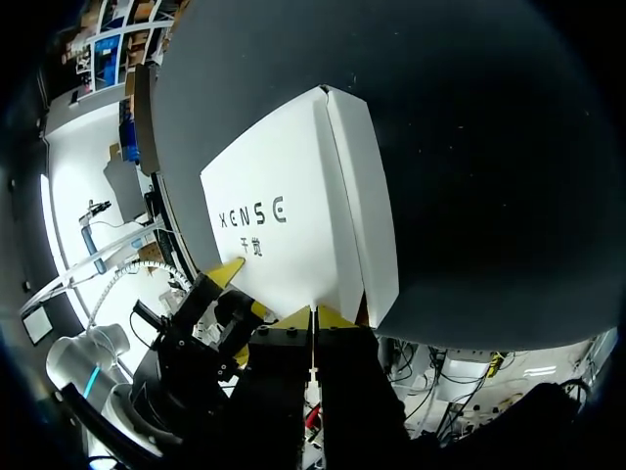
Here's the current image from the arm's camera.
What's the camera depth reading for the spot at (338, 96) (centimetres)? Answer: 8.1
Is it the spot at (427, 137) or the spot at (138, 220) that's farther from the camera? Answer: spot at (138, 220)
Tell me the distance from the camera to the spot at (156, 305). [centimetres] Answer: 237.2
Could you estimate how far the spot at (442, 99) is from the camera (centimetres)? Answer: 7.7
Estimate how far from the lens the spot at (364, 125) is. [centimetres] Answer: 10.0
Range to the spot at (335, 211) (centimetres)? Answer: 9.0
